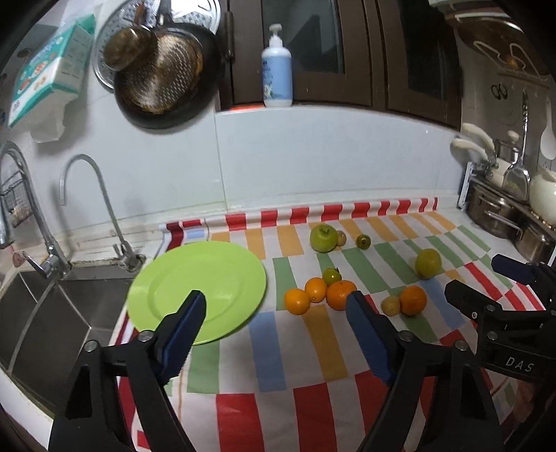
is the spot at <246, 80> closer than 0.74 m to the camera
Yes
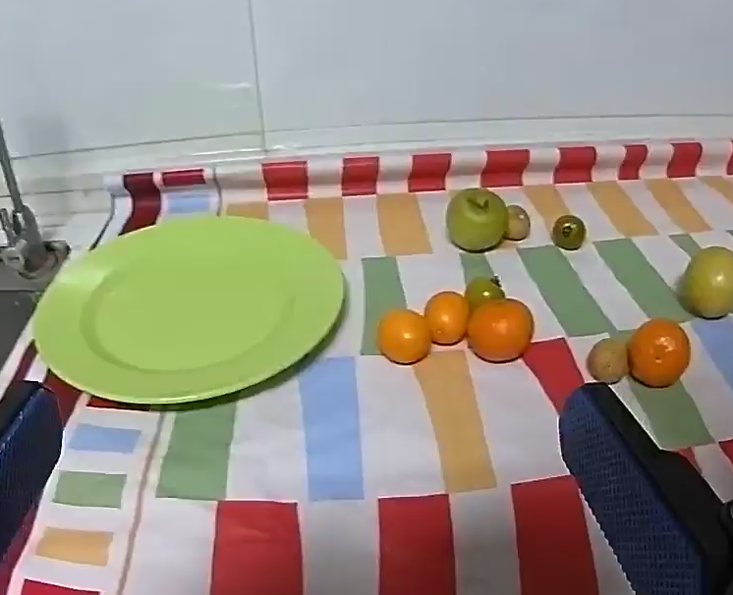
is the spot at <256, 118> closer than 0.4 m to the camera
No
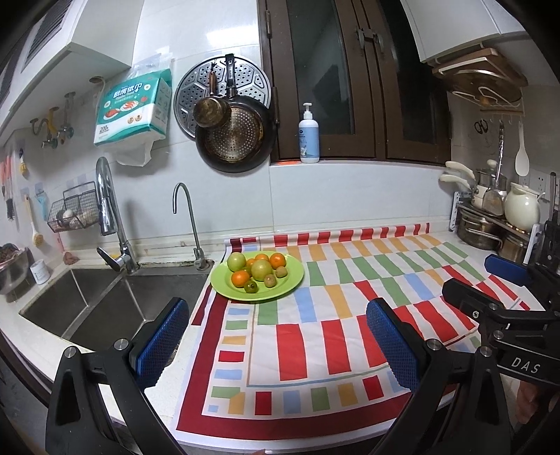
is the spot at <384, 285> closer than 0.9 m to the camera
Yes
